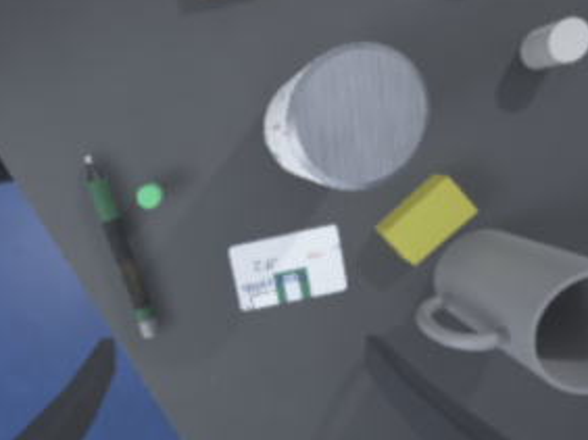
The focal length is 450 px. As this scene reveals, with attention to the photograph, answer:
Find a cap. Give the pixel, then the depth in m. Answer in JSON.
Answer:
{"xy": [149, 194], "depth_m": 0.313}

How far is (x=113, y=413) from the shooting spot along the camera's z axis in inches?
39.14

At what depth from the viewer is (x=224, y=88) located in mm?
331

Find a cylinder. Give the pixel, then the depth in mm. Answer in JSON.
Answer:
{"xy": [555, 44], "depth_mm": 341}

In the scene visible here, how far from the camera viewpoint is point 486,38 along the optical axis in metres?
0.36

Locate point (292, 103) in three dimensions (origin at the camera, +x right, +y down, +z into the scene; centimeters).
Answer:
(-0.4, -5.9, 23.5)

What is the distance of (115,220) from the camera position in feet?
1.05

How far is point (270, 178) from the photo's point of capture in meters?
0.35

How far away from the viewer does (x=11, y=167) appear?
1.015ft

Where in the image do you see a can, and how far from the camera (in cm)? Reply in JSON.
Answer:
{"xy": [351, 117], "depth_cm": 24.0}

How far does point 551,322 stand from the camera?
1.178 feet

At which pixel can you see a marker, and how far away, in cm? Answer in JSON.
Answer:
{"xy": [121, 251], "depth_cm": 32.2}

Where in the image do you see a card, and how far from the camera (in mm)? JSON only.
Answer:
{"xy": [288, 267], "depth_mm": 362}

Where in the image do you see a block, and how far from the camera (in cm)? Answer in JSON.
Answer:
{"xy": [426, 217], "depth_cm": 35.1}

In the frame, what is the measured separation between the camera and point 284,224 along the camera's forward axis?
0.36 meters

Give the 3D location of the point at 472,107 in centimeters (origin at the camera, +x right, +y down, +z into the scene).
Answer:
(12.5, -8.2, 36.7)
